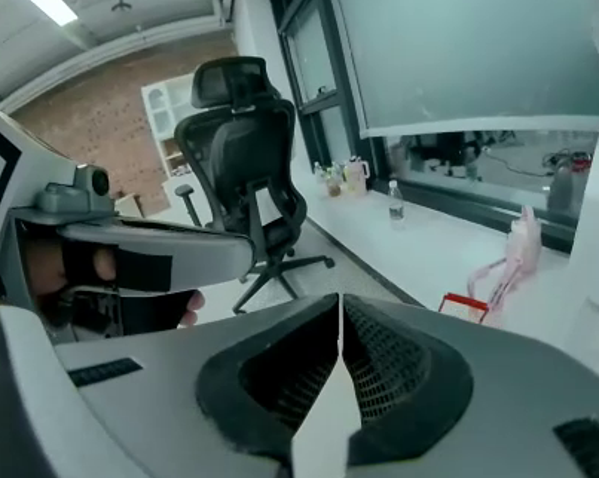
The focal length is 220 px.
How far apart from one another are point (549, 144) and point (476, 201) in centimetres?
40.3

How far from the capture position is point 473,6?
329mm

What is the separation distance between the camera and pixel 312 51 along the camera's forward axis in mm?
1342

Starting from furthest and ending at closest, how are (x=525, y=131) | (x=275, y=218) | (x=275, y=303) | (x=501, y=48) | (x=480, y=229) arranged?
(x=275, y=303) > (x=275, y=218) > (x=480, y=229) > (x=525, y=131) > (x=501, y=48)

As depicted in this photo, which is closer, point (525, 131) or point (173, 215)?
point (525, 131)

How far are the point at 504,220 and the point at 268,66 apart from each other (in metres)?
2.134

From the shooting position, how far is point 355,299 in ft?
0.350

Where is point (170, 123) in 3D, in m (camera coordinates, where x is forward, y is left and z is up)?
(2.349, 1.606, 1.280)

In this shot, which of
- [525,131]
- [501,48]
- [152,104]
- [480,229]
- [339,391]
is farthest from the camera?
[152,104]

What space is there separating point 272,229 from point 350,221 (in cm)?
44.2

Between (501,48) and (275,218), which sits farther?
(275,218)

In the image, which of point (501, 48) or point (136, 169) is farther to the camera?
point (136, 169)

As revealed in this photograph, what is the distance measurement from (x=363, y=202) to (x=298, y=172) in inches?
49.41

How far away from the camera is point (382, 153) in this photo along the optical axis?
1306 millimetres

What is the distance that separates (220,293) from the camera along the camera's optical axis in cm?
157.2

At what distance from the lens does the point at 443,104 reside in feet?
2.205

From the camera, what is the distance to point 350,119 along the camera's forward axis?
3.926 feet

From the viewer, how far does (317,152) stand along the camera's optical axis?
2180 millimetres

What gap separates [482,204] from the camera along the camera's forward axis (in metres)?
0.753

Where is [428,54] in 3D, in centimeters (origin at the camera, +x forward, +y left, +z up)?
(59.5, -49.5, 72.3)

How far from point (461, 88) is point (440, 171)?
1.567 feet

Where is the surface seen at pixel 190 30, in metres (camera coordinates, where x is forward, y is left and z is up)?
(1.942, 1.482, 2.404)

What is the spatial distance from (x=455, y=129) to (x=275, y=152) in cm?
77.7
